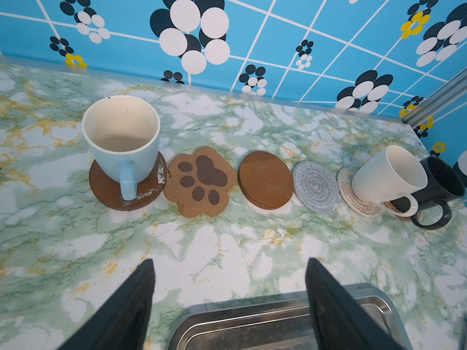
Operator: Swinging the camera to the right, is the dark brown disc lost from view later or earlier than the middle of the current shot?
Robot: earlier
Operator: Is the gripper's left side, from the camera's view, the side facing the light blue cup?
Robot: yes
